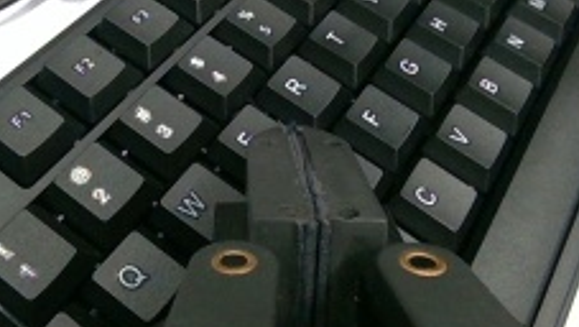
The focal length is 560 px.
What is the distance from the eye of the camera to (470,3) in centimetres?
15.6

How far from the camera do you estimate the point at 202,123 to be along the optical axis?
12.0 centimetres

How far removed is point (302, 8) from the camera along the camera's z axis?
0.143 meters

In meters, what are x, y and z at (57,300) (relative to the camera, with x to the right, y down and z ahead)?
(-0.042, 0.025, 0.099)

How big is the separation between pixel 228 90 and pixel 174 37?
2.1cm

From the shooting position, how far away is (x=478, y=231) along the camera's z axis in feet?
0.411

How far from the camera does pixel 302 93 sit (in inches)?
5.07

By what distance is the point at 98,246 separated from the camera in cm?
10.6

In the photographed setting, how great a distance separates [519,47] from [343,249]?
0.110 m

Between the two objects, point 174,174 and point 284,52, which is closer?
point 174,174

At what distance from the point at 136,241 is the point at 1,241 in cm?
2.5

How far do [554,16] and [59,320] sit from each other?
148 mm

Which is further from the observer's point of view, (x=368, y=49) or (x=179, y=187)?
(x=368, y=49)

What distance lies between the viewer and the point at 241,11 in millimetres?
137

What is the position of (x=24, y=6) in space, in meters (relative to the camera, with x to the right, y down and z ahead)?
(-0.077, -0.046, 0.153)

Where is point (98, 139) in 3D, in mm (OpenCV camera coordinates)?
(-41, -5, 116)

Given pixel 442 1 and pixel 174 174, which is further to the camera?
pixel 442 1

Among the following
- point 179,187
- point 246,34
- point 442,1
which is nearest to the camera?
point 179,187

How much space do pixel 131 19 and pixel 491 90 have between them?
0.090 meters

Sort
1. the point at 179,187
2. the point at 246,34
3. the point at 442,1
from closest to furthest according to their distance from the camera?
the point at 179,187, the point at 246,34, the point at 442,1

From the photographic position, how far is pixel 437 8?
0.151 m

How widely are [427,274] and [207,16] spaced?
10.2 cm

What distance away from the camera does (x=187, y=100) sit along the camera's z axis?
0.417 ft
